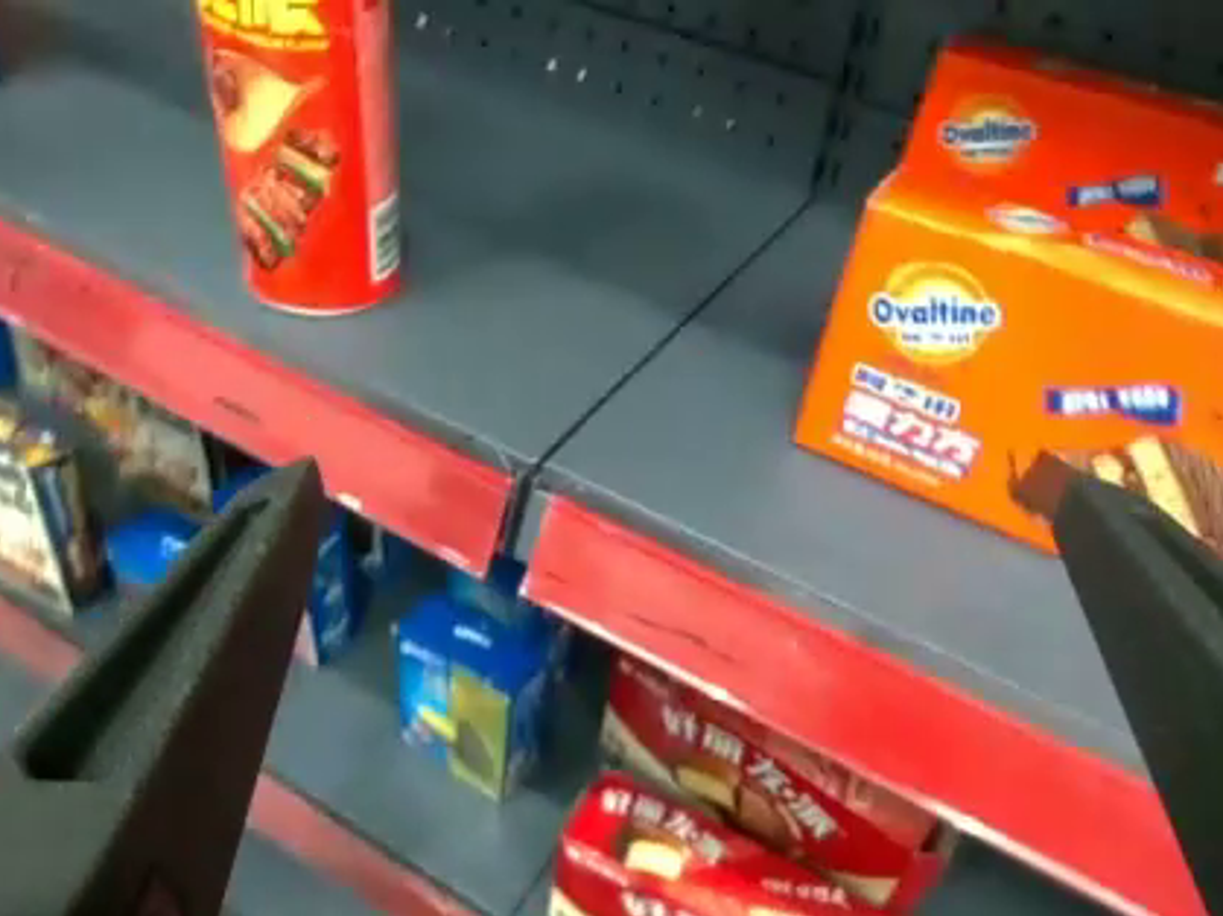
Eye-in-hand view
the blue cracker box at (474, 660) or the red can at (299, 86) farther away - The blue cracker box
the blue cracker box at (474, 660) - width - 4.0 in
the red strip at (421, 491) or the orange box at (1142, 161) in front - The red strip
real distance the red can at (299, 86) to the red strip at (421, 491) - 5.8 in
